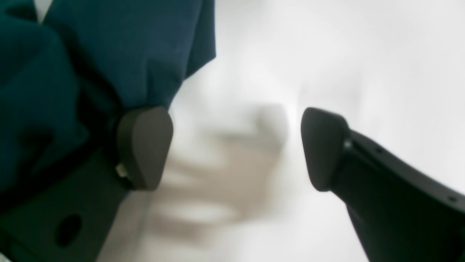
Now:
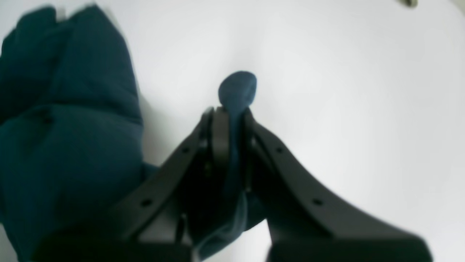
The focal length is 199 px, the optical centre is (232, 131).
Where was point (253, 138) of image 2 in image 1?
on the gripper
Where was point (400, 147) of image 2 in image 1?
out of view
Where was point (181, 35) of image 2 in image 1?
out of view
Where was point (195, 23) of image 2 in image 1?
out of view
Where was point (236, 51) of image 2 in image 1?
out of view
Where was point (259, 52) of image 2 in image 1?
out of view
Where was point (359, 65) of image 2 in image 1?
out of view
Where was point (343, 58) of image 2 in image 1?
out of view
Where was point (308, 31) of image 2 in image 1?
out of view
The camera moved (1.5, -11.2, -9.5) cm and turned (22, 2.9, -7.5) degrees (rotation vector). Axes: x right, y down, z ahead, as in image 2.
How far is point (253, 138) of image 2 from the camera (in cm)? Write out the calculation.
Same point in image 1: it moves with the camera, so can't triangulate
Estimated depth ≈ 9.3 cm
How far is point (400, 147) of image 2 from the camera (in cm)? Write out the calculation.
Same point in image 1: out of view, so can't triangulate
Estimated depth ≈ 28.2 cm
